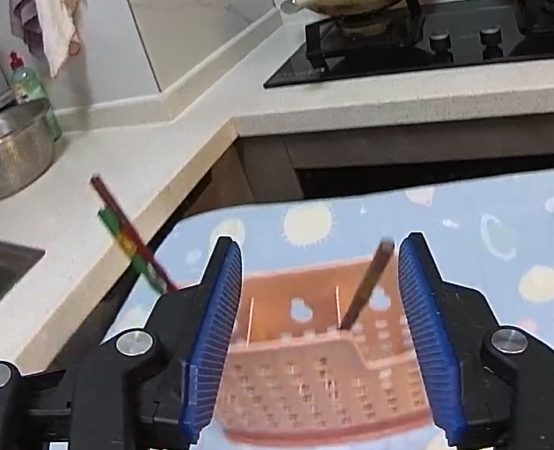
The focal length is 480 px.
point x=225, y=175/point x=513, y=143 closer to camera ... point x=513, y=143
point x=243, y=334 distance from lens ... 0.384 metres
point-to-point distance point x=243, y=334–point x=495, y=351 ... 0.323 metres
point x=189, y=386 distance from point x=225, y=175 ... 0.768 metres
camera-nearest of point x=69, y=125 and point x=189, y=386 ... point x=189, y=386
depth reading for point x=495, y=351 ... 0.075 metres
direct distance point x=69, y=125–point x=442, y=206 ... 0.850 metres
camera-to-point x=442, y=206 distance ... 0.546 metres
